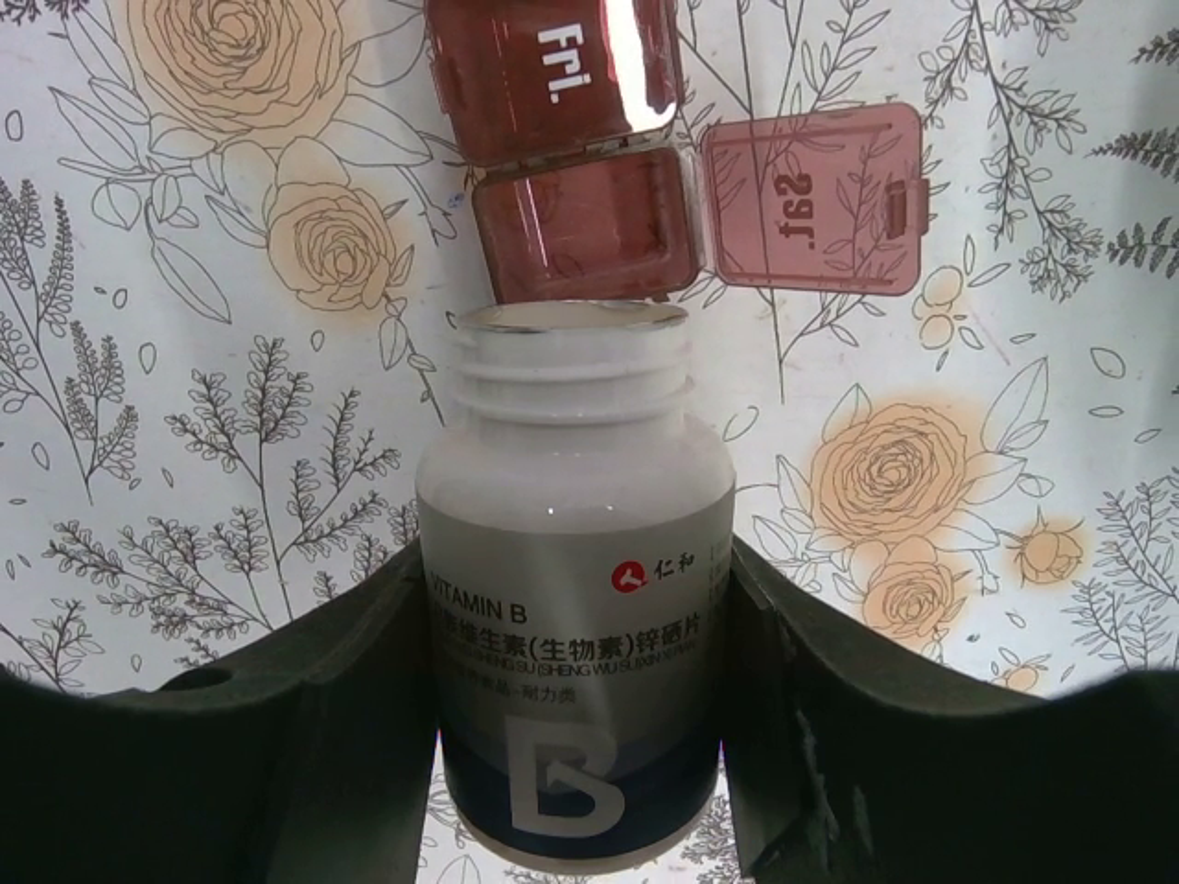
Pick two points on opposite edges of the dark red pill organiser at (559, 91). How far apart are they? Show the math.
Real size ≈ 7.2 cm
Edge pixels: (461, 151), (920, 144)
Apparent size = √((920 − 461)² + (151 − 144)²) = 459 px
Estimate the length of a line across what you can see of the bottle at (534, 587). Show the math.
Real size ≈ 4.5 cm
Edge pixels: (428, 587), (724, 587)
Apparent size = 724 − 428 = 296 px
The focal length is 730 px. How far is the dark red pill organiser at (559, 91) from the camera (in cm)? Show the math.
Depth = focal length × real size ÷ apparent size = 730 × 7.2 ÷ 459 = 11.5 cm
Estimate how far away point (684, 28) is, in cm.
13.6
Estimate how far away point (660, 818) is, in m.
0.112
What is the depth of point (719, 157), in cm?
12.2
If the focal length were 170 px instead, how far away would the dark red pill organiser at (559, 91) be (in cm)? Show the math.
Depth = focal length × real size ÷ apparent size = 170 × 7.2 ÷ 459 = 2.7 cm
